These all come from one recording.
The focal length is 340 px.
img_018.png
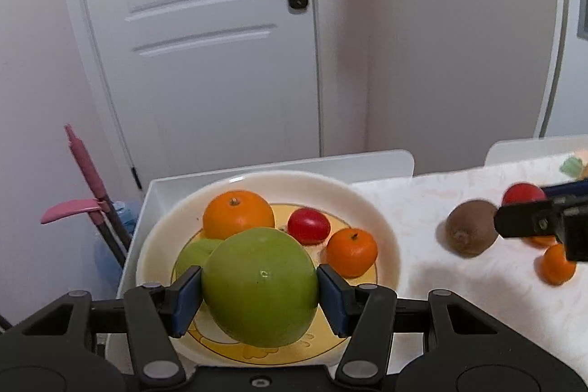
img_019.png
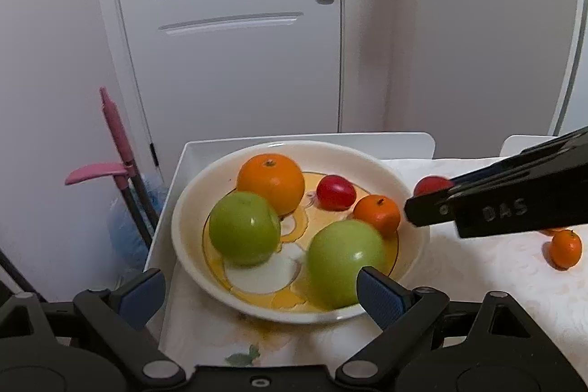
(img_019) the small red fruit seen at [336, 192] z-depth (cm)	28.7
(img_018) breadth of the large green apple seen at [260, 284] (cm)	4.6
